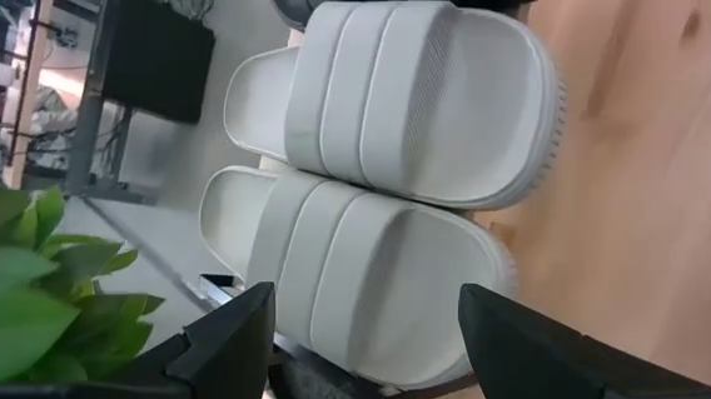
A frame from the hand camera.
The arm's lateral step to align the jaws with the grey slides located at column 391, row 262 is 1.7 centimetres right.
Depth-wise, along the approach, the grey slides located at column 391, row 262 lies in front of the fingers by 7.6 centimetres.
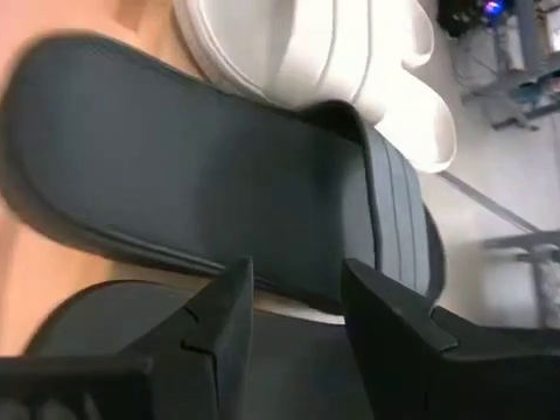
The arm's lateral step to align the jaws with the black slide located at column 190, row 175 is 4.5 centimetres left.
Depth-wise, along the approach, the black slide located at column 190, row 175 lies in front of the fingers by 6.1 centimetres.
